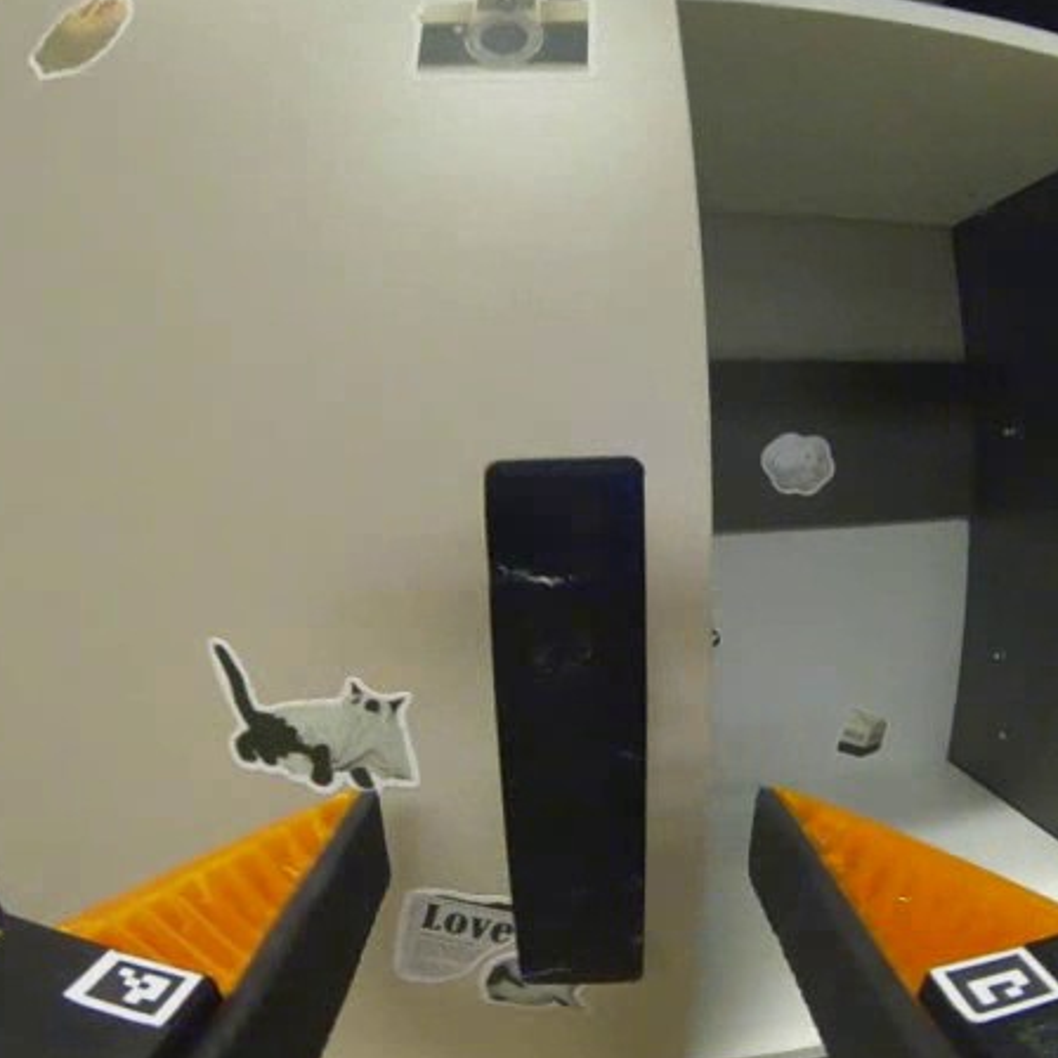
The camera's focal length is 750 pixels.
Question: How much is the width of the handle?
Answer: The handle: about 2.8 cm.

